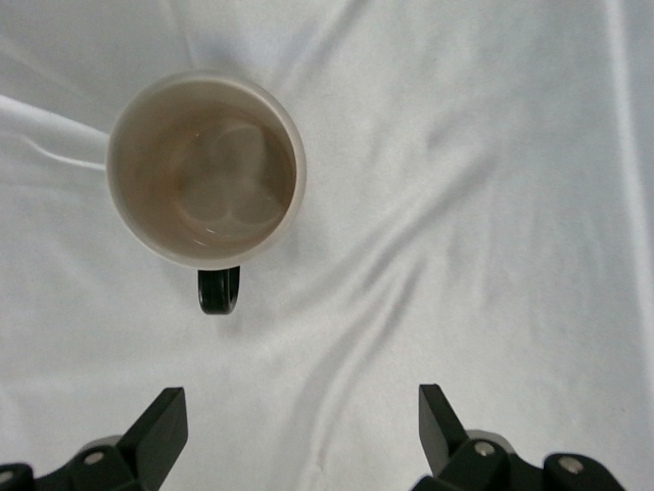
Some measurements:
Looking down from my wrist, is the mug off to my left?
Yep.

How far forward is the mug, measured from the fingertips along where the gripper points?
Around 0.105 meters forward.

What is the current distance between the fingertips and the wrinkled cloth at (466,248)?
I'd put it at 0.176 meters.

